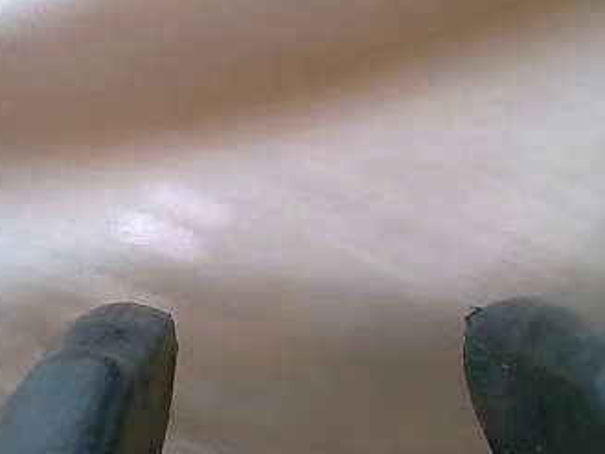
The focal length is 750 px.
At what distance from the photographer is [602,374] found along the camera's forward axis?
70mm

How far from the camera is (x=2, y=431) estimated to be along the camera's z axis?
60 millimetres

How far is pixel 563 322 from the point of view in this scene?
8.3 centimetres

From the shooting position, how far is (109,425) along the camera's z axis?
0.215 ft

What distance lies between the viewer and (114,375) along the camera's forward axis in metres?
0.070

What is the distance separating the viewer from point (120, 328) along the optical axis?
7.9cm

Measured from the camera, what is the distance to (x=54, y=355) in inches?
3.15

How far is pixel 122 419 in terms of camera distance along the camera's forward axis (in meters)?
0.068
